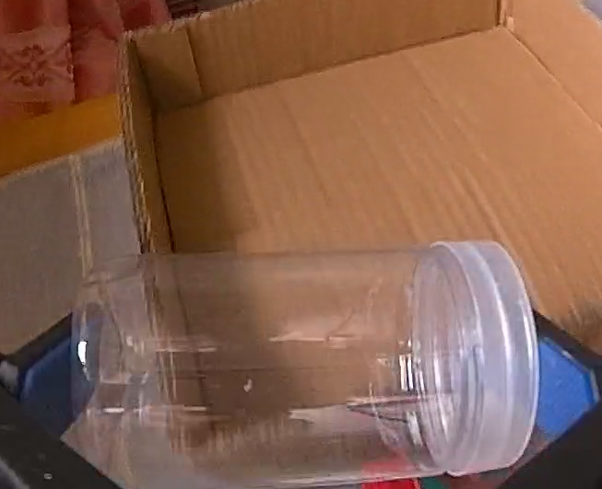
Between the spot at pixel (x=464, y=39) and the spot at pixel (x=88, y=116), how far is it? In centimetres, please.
Roughly 24.5 centimetres.
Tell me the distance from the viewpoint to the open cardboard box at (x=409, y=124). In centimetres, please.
The camera is 37.2 centimetres from the open cardboard box at (x=409, y=124).
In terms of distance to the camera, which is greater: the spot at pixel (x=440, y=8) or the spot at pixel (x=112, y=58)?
The spot at pixel (x=112, y=58) is further.
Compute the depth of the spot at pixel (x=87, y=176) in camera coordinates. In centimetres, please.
That's 38.6 centimetres.
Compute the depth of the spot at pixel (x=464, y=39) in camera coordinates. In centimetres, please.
The camera is 41.4 centimetres from the spot at pixel (x=464, y=39).
